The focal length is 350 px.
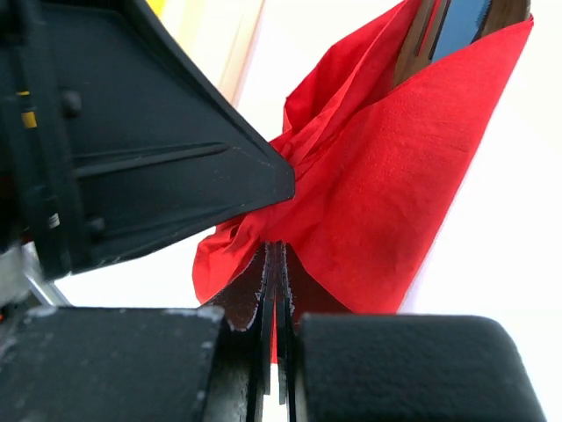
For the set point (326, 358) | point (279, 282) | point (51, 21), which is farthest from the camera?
point (279, 282)

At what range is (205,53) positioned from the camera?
22.7 centimetres

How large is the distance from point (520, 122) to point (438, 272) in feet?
0.238

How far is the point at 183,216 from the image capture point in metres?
0.104

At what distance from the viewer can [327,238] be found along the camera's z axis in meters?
0.163

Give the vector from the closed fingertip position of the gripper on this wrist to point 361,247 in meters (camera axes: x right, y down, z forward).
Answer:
(0.040, -0.001, 0.011)

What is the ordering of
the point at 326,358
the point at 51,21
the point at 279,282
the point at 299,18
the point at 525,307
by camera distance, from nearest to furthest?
1. the point at 326,358
2. the point at 51,21
3. the point at 279,282
4. the point at 525,307
5. the point at 299,18

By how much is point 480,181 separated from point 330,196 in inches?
2.58

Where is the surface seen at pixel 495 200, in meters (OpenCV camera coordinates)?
(0.091, -0.004, 0.146)

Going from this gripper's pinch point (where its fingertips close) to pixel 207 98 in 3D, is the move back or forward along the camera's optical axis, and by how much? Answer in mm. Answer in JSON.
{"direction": "back", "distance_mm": 46}

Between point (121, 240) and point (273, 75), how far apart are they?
151 millimetres

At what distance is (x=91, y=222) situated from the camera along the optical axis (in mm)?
82

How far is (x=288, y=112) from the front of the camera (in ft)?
0.488

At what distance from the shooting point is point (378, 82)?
6.08 inches

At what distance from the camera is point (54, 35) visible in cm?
7.6

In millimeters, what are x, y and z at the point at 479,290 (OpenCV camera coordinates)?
(86, 35, 148)

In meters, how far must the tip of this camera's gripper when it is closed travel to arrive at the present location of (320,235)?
0.026

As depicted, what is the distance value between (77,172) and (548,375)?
0.179 metres

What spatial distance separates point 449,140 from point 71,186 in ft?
0.458

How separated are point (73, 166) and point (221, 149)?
0.046 meters

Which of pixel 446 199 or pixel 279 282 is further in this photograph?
pixel 446 199

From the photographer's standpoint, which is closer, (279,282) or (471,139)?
(279,282)

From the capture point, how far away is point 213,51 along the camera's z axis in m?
0.224

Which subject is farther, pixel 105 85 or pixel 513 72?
pixel 513 72

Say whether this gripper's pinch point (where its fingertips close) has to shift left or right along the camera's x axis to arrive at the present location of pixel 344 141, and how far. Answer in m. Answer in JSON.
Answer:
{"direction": "right", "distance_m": 0.031}

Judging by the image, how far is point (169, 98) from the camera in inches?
3.79

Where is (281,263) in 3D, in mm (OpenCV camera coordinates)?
(0, 18, 117)
